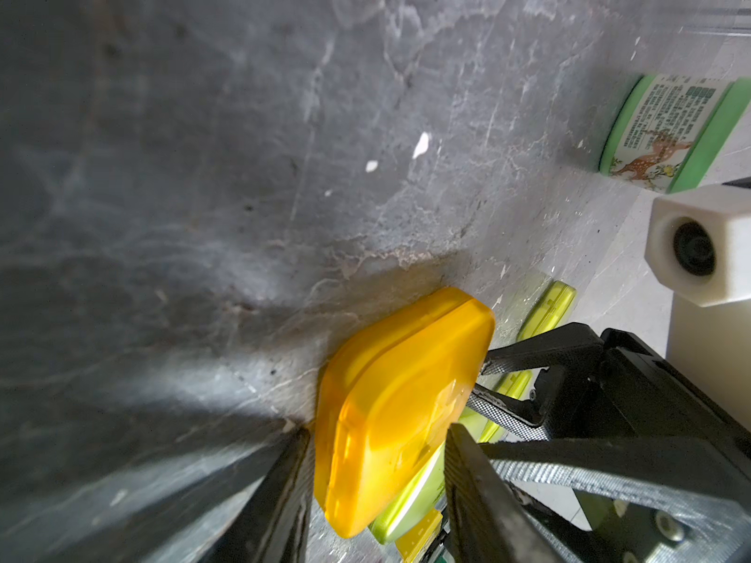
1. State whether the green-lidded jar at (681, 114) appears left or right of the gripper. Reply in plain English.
The green-lidded jar at (681, 114) lies to the gripper's right.
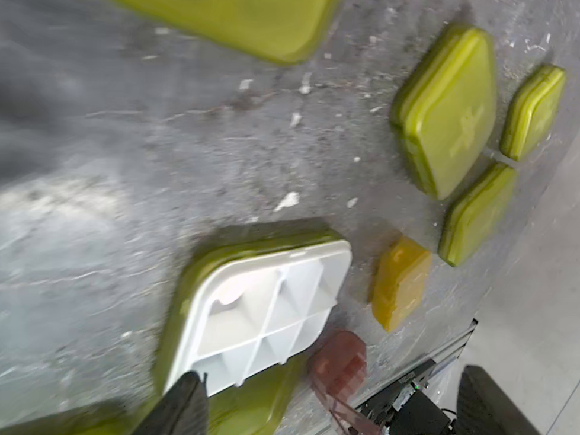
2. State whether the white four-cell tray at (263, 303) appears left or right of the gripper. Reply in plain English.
The white four-cell tray at (263, 303) lies to the gripper's left.
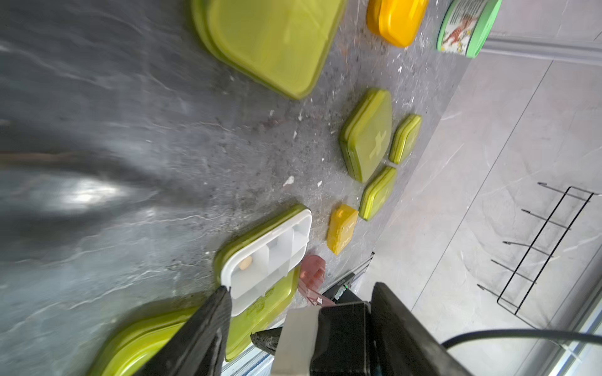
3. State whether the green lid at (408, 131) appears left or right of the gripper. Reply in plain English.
The green lid at (408, 131) lies to the gripper's right.
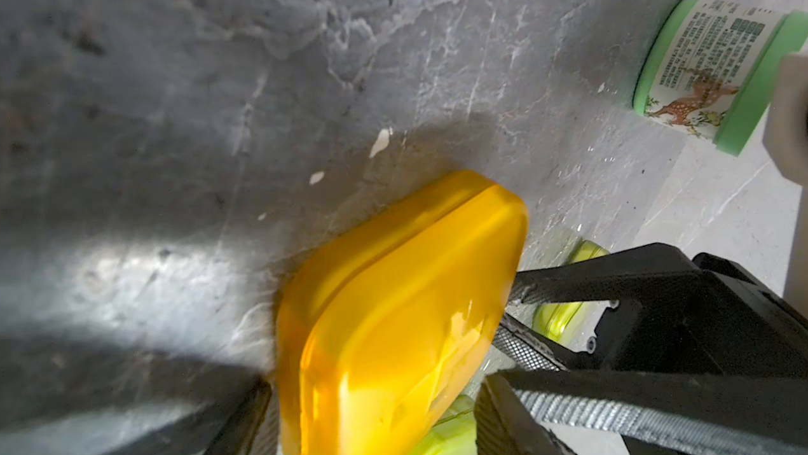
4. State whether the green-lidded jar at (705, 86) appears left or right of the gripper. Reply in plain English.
The green-lidded jar at (705, 86) lies to the gripper's right.
